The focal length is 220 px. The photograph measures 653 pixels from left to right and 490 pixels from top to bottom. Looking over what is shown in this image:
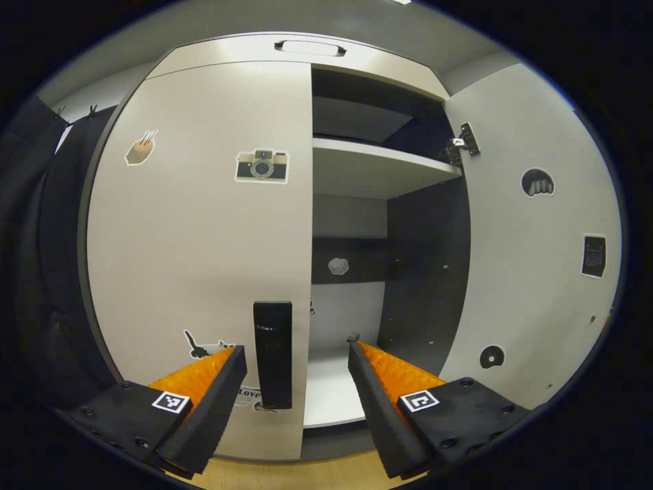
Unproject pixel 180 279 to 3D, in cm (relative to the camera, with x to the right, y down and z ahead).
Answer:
(-13.1, 3.6, 16.2)

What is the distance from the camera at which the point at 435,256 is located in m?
0.35

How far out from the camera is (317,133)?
0.46m

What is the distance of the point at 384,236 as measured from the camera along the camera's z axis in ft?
1.72

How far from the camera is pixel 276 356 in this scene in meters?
0.15

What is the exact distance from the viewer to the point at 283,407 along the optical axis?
154mm

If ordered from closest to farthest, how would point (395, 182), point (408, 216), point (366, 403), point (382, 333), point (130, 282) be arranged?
point (366, 403) < point (130, 282) < point (395, 182) < point (408, 216) < point (382, 333)

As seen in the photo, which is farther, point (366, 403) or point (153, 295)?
point (153, 295)

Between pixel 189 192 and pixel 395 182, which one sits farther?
pixel 395 182

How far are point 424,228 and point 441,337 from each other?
0.23 meters

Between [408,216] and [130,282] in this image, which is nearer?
[130,282]

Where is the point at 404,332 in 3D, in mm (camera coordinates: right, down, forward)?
(177, 214, 422)

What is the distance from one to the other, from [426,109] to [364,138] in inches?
8.19

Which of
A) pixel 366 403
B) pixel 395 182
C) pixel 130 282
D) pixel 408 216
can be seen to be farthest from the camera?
pixel 408 216

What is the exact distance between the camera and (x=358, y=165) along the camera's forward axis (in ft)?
0.96

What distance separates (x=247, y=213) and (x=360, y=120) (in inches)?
15.06

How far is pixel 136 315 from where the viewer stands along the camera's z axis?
0.482ft

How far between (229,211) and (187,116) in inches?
5.52

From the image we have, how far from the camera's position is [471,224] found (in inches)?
10.70

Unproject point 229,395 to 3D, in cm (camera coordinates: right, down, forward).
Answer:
(-5.1, 9.8, 8.6)

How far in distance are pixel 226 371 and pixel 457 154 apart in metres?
0.41

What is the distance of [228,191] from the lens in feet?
0.57

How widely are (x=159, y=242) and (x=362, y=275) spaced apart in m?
0.44
